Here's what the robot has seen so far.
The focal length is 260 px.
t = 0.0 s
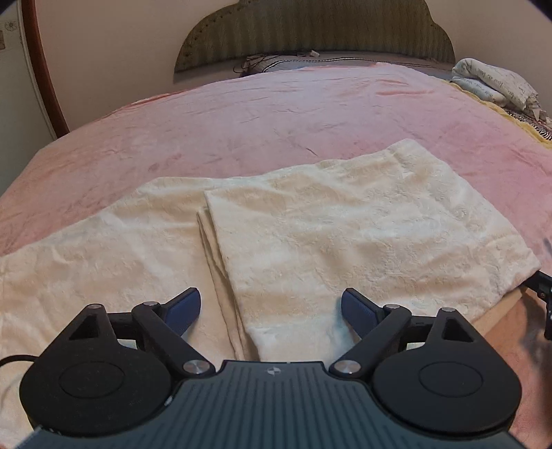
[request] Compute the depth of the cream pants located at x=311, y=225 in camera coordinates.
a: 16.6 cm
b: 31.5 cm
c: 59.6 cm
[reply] a
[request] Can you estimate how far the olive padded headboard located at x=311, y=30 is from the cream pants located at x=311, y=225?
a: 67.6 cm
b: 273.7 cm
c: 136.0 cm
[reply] c
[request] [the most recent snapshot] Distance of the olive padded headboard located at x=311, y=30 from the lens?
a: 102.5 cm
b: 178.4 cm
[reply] a
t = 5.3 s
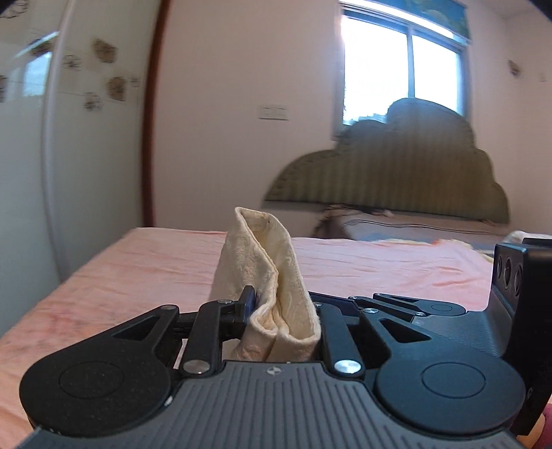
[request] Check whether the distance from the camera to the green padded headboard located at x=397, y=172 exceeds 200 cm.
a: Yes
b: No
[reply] b
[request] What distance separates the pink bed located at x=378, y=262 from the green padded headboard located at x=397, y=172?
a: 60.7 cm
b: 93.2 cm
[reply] b
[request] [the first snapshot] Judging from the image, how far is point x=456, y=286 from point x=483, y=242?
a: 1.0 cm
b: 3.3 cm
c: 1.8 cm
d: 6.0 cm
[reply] d
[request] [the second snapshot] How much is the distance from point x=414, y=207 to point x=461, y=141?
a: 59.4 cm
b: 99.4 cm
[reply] a
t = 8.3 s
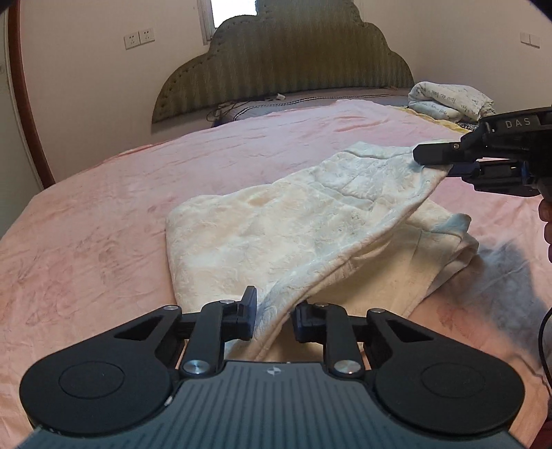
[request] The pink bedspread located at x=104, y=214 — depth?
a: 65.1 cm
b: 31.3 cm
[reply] b
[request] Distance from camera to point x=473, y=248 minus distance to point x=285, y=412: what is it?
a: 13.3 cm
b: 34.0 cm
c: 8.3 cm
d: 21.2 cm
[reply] a
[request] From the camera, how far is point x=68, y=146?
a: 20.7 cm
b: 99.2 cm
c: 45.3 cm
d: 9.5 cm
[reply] b
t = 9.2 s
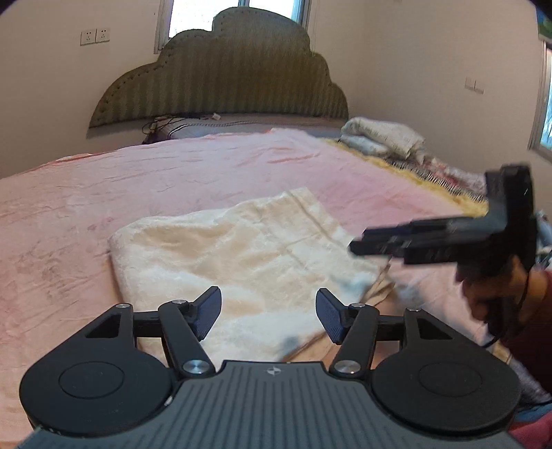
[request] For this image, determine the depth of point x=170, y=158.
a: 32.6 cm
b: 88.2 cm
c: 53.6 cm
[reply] c
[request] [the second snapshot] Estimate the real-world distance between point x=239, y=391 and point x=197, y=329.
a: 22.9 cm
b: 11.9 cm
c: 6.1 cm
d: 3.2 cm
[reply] d
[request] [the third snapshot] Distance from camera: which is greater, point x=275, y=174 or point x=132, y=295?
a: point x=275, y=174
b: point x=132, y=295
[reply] a
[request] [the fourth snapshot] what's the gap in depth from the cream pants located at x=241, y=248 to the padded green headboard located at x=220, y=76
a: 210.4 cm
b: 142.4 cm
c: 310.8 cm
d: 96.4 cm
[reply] d
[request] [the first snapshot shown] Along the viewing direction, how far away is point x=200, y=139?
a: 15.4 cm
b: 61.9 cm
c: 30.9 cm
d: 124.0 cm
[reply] c
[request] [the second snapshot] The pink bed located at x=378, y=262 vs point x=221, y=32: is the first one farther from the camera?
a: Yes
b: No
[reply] b
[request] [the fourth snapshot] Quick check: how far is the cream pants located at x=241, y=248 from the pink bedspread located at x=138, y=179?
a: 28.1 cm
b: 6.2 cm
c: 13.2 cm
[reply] a
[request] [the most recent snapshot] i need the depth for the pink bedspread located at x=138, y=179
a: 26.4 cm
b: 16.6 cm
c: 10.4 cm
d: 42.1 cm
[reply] d
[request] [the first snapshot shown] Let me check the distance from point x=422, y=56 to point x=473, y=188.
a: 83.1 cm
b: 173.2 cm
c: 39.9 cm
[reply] b
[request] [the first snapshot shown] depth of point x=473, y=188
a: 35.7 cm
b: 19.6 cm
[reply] b
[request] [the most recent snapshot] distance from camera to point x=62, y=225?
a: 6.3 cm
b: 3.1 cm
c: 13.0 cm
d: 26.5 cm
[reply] d
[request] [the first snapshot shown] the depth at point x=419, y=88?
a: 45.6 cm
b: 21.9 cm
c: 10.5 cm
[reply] a
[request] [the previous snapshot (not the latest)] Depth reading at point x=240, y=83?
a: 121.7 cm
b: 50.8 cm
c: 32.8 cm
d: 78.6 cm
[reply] a
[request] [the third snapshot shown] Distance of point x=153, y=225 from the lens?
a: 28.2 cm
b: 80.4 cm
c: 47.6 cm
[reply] a
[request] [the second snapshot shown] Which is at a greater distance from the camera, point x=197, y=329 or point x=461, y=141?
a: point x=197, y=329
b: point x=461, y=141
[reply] b
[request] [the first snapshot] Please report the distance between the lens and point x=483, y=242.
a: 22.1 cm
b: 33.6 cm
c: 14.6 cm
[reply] c
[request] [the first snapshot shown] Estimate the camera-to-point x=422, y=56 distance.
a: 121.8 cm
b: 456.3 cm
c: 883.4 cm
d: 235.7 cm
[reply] a
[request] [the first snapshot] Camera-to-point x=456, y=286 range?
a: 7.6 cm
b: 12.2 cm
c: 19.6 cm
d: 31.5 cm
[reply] b
